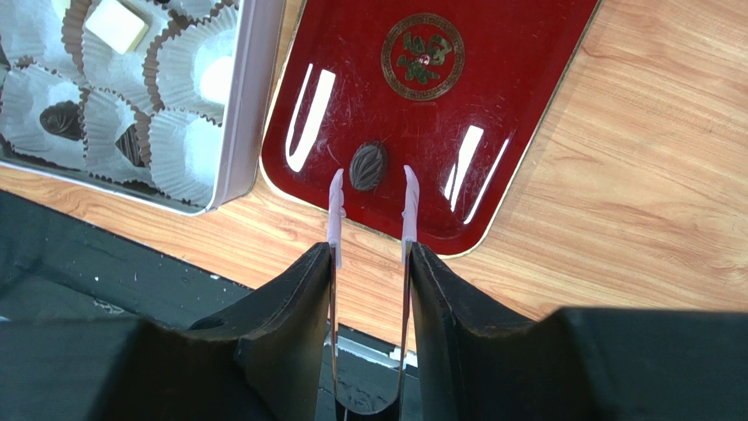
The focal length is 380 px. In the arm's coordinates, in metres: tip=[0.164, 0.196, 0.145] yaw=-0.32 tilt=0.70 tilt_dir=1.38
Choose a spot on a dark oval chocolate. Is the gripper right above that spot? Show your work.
Dark oval chocolate: at (367, 170)
Where the gripper would land: (390, 199)
Error right in the picture ≈ -0.015 m
Error up in the picture ≈ 0.022 m
Picture right, in the arm's axes = (cos(yaw), sin(yaw)) = (cos(-0.32), sin(-0.32)) = (0.949, -0.315)
Picture up, in the arm's axes = (-sin(yaw), cos(yaw)) = (0.315, 0.949)
Move = error right × picture right + error up × picture up = -0.015 × (0.949, -0.315) + 0.022 × (0.315, 0.949) = (-0.007, 0.026) m
Target = tip + move = (0.164, 0.196) + (-0.007, 0.026) = (0.157, 0.222) m
Distance to move = √((-0.007)² + 0.026²) = 0.027 m
Lined up (within 0.02 m)? 0.027 ≥ 0.02, so no
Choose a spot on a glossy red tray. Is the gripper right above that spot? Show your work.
Glossy red tray: at (427, 76)
Where the gripper would land: (390, 199)
Error right in the picture ≈ 0.026 m
Error up in the picture ≈ 0.084 m
Picture right, in the arm's axes = (cos(yaw), sin(yaw)) = (cos(-0.32), sin(-0.32)) = (0.949, -0.315)
Picture up, in the arm's axes = (-sin(yaw), cos(yaw)) = (0.315, 0.949)
Move = error right × picture right + error up × picture up = 0.026 × (0.949, -0.315) + 0.084 × (0.315, 0.949) = (0.051, 0.072) m
Target = tip + move = (0.164, 0.196) + (0.051, 0.072) = (0.215, 0.268) m
Distance to move = √(0.051² + 0.072²) = 0.088 m
Lined up (within 0.02 m)? 0.088 ≥ 0.02, so no
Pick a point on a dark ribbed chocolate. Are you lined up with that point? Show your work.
Dark ribbed chocolate: at (125, 144)
Where the gripper would land: (390, 199)
Error right in the picture ≈ -0.190 m
Error up in the picture ≈ 0.042 m
Picture right, in the arm's axes = (cos(yaw), sin(yaw)) = (cos(-0.32), sin(-0.32)) = (0.949, -0.315)
Picture up, in the arm's axes = (-sin(yaw), cos(yaw)) = (0.315, 0.949)
Move = error right × picture right + error up × picture up = -0.190 × (0.949, -0.315) + 0.042 × (0.315, 0.949) = (-0.167, 0.100) m
Target = tip + move = (0.164, 0.196) + (-0.167, 0.100) = (-0.003, 0.296) m
Distance to move = √((-0.167)² + 0.100²) = 0.195 m
Lined up (within 0.02 m)? 0.195 ≥ 0.02, so no
